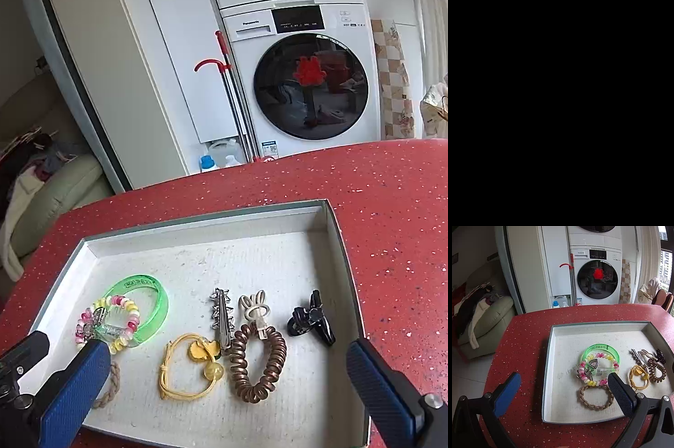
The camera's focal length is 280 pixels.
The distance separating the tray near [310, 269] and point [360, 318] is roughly 3.4 inches.
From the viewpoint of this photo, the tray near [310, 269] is 9.2 inches away.
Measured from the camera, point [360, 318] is 5.9 inches away.
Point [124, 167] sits 43.4 inches from the camera.
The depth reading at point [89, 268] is 12.8 inches.
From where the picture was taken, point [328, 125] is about 45.3 inches away.
